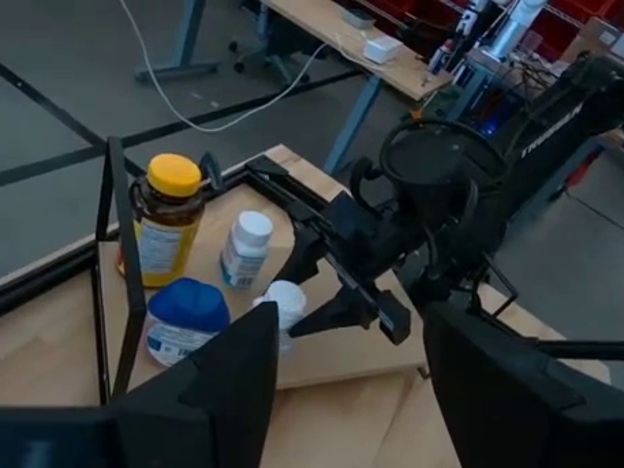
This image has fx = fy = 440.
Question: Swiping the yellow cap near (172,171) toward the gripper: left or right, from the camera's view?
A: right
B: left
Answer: A

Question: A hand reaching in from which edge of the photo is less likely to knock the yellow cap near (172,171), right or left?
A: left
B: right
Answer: B

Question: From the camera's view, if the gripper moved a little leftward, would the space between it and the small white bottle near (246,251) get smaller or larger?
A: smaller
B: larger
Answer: A

